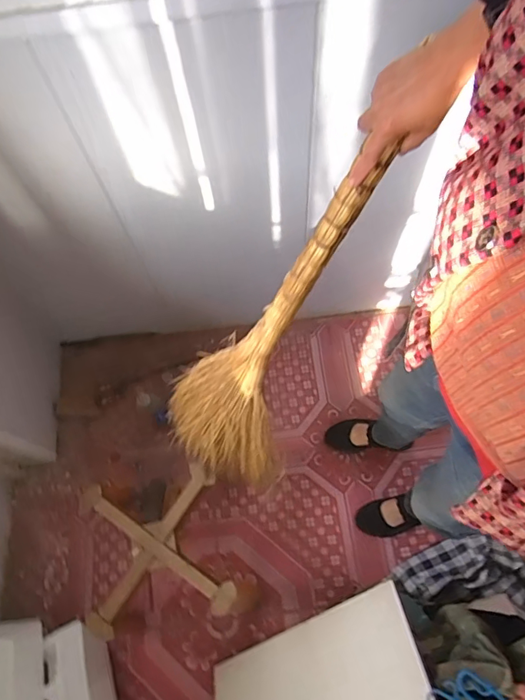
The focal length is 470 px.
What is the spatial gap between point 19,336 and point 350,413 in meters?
0.905

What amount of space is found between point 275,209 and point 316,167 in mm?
129

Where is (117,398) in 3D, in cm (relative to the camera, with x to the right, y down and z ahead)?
(-42.5, 14.2, 137.9)

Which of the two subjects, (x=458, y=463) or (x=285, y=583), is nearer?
(x=458, y=463)

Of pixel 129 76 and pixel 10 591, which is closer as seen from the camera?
pixel 129 76

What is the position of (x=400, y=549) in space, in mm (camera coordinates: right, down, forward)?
(357, 517, 1220)

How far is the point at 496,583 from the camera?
114.3cm

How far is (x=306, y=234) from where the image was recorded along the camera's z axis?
3.562ft

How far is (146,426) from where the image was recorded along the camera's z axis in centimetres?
137.3

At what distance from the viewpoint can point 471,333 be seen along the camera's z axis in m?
0.326

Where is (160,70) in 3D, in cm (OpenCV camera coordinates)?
(-15.7, -43.1, 72.5)

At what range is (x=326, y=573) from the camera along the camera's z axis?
120.8 centimetres

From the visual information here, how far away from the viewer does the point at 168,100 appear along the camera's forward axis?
78.0 cm

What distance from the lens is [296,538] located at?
124.9 cm

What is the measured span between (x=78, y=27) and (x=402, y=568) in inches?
50.37

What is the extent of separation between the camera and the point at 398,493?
125.9 cm

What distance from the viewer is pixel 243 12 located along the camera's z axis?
0.651 metres

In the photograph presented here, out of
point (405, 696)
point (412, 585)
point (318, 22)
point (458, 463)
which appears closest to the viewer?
point (458, 463)

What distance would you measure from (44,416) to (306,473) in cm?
74.7

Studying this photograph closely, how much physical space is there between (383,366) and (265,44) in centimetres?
94.3

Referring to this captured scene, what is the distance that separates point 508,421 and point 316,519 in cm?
104.1

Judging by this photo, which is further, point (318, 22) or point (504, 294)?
point (318, 22)

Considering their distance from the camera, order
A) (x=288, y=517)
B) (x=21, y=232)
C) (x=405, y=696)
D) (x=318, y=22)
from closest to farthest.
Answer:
(x=318, y=22), (x=405, y=696), (x=21, y=232), (x=288, y=517)
